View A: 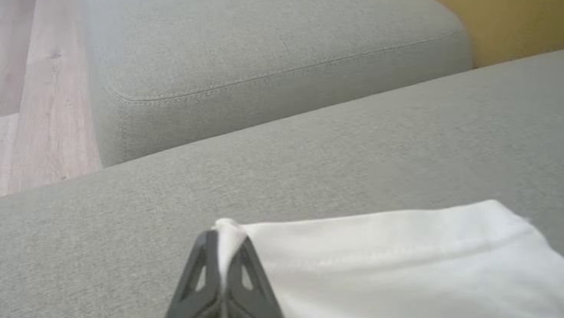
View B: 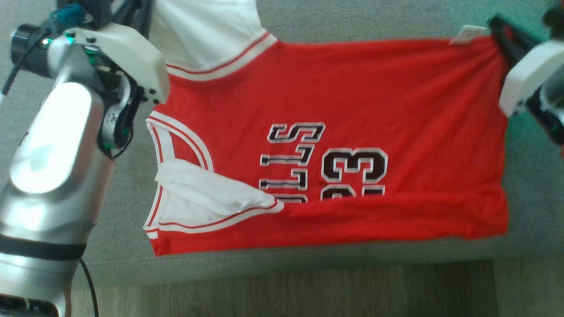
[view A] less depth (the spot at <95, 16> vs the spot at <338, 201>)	spot at <338, 201>
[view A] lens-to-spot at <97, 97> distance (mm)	499
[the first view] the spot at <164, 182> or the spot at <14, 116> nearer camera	spot at <164, 182>
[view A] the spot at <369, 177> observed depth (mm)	286
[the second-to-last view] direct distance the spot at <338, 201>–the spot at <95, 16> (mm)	573
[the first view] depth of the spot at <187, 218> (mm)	253
